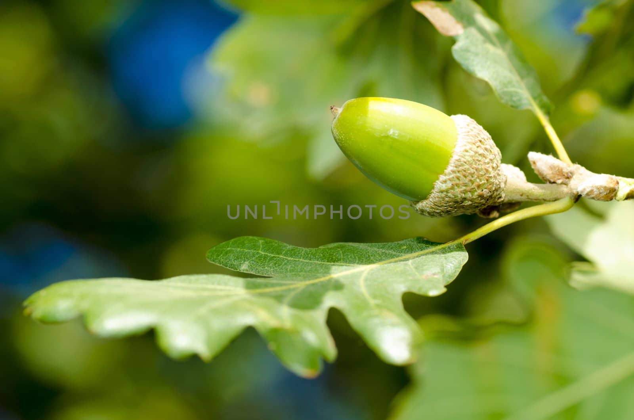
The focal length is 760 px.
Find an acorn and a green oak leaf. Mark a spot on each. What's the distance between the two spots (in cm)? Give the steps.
Acorn: at (423, 155), depth ≈ 10.9 cm
Green oak leaf: at (269, 300), depth ≈ 9.8 cm
Difference in the image plane ≈ 2.9 cm
Depth difference = 10.9 − 9.8 = 1.1 cm
Total distance = √(difference in the image plane² + depth difference²) = √(2.9² + 1.1²) = 3.1 cm
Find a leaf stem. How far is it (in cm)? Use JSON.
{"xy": [517, 217], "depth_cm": 11.0}
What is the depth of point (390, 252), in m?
0.113
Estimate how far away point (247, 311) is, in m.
0.095
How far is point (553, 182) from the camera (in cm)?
11.7
